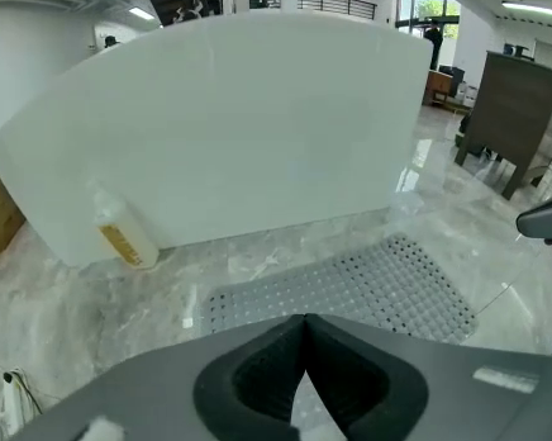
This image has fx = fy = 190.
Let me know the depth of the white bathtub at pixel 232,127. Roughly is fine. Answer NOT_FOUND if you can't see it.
40 cm
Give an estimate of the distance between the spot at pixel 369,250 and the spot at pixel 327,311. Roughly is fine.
23 cm
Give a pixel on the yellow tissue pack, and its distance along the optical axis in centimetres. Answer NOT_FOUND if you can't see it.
NOT_FOUND
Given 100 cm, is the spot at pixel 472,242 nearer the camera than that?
Yes
